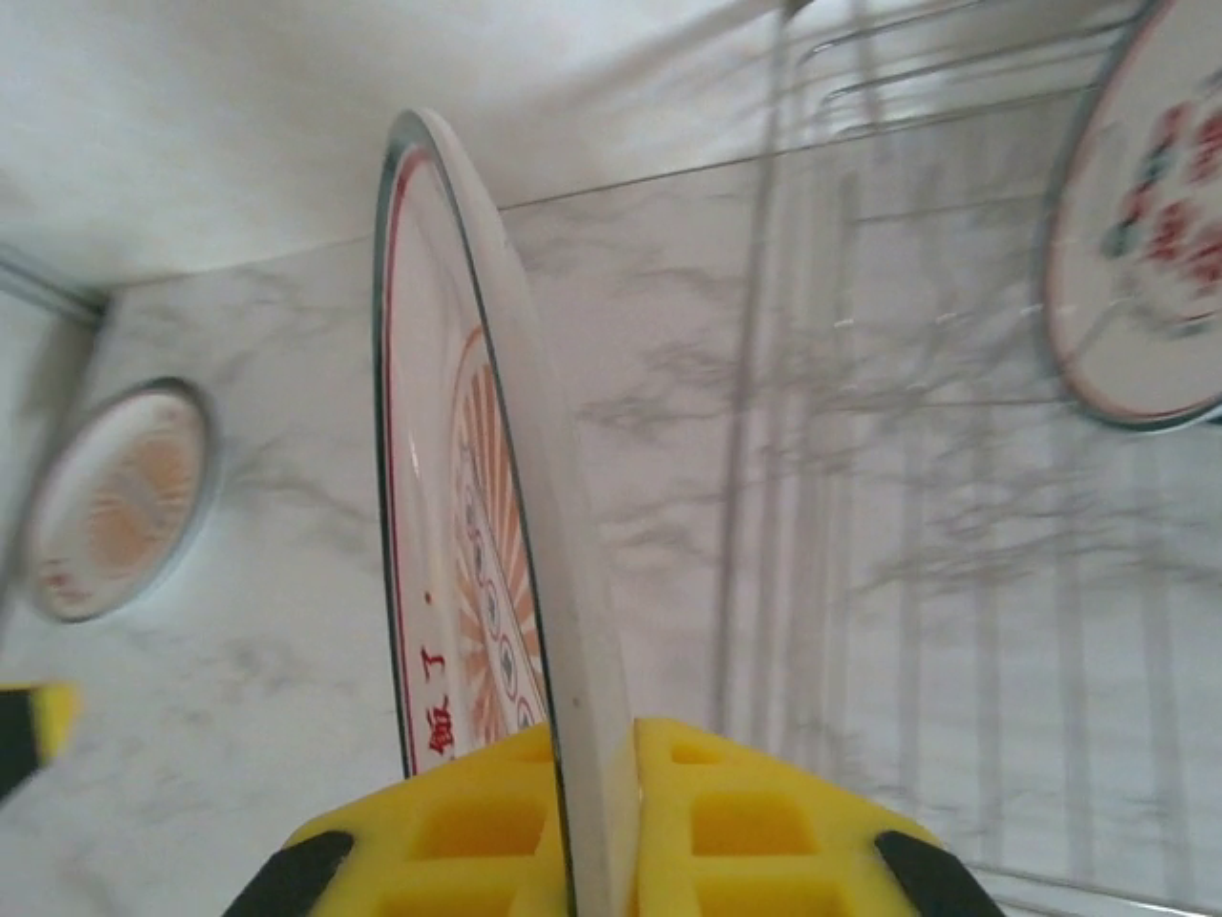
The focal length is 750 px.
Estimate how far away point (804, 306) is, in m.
0.424
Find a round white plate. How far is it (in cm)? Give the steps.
Location: (121, 497)
Edge pixels: (41, 606), (199, 395)
Span in the image = √((199 - 41)² + (606 - 395)²) = 264 px
Physical span ≈ 20.6 cm
Depth = focal length · physical span / span in the image = 750 · 20.6 / 264 = 58.5 cm
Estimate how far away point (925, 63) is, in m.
0.386
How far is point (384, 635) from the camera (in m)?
0.474
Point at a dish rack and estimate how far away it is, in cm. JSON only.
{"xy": [969, 629], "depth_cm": 33.8}
